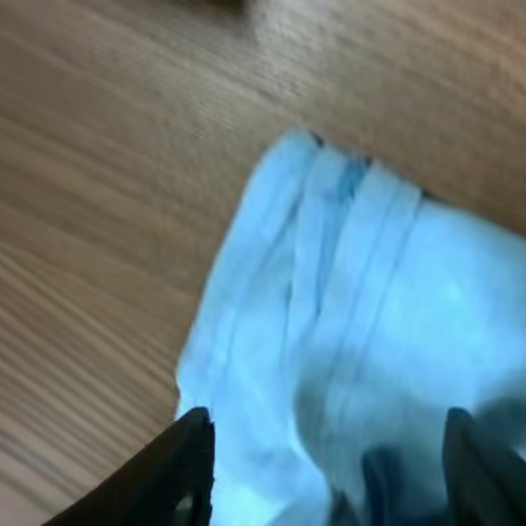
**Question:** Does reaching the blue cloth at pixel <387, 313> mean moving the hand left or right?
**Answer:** right

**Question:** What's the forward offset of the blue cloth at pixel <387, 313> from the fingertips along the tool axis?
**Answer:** 4.1cm

